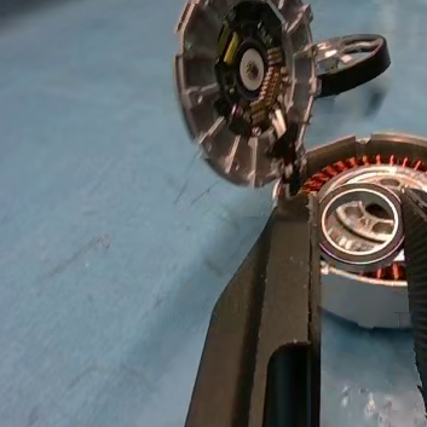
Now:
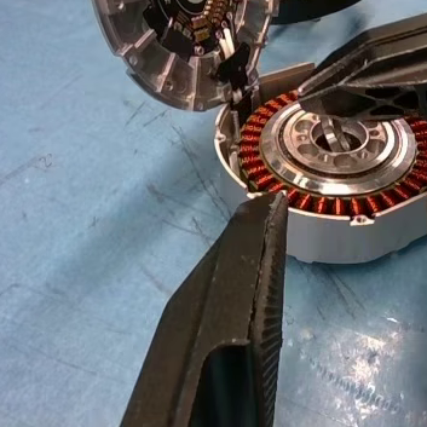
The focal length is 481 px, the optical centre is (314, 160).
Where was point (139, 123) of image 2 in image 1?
[187, 201]
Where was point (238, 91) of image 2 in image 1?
[290, 165]
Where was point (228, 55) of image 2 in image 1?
[280, 133]
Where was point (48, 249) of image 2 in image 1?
[119, 330]
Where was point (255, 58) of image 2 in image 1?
[302, 135]
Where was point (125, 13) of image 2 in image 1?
[201, 106]
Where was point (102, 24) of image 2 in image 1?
[184, 118]
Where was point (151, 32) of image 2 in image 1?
[222, 119]
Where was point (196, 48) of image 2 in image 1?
[254, 130]
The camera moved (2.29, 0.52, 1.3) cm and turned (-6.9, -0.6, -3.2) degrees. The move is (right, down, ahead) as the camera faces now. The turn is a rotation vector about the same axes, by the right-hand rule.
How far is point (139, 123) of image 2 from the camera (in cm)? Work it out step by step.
Match in image 1: (187, 201)
Lens distortion: small
With the camera's turn undone = (187, 201) rotated by (6.9, 0.6, 3.2) degrees = (192, 136)
Disparity in x = 192 - 139 = 53 px
Pixels from centre = 192 - 314 = -122 px
Depth = (focal length × move right - pixels from centre × move ahead) / disparity = (481 × 2.29 - (-122) × 1.3) / 53 = (1101.49 - (-158.6)) / 53 = 1260.09 / 53 = 23.8 cm
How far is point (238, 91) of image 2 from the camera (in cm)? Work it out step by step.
Match in image 1: (290, 165)
Lens distortion: small
With the camera's turn undone = (290, 165) rotated by (6.9, 0.6, 3.2) degrees = (296, 106)
Disparity in x = 296 - 238 = 58 px
Pixels from centre = 296 - 314 = -18 px
Depth = (focal length × move right - pixels from centre × move ahead) / disparity = (481 × 2.29 - (-18) × 1.3) / 58 = (1101.49 - (-23.4)) / 58 = 1124.89 / 58 = 19.4 cm
